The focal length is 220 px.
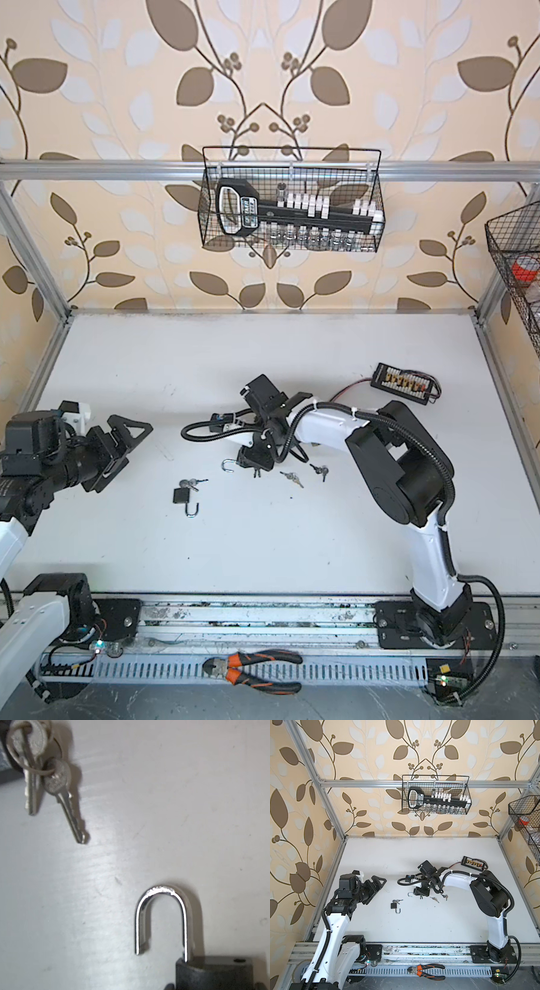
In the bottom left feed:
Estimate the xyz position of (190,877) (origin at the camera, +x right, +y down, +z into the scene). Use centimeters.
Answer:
(2.5, 0.9, 9.9)

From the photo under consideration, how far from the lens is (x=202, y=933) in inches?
3.71

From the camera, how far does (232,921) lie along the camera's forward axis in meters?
0.090

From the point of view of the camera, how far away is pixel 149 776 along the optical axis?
4.39 inches

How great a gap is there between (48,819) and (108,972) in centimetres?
7.3

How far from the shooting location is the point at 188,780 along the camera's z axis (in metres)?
0.104

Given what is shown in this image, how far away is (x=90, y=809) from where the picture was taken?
12.1cm

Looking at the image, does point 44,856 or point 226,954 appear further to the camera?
point 44,856

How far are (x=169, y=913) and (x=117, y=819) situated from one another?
0.048 meters

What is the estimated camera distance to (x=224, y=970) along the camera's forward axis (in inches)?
3.04

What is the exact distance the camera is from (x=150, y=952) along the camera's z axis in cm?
10.3

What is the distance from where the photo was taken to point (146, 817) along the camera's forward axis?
110 mm

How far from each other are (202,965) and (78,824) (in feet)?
0.271

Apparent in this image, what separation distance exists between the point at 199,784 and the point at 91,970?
0.094m

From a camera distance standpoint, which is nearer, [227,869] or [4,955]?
[227,869]

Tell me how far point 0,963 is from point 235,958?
0.355 ft

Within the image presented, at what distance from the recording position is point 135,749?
4.56 inches

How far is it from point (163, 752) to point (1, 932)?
109 millimetres

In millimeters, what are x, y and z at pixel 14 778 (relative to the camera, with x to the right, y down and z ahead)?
(-52, -33, 134)

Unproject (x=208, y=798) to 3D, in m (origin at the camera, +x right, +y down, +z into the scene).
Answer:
(0.034, -0.025, 0.100)

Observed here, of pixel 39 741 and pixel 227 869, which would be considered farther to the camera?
pixel 39 741
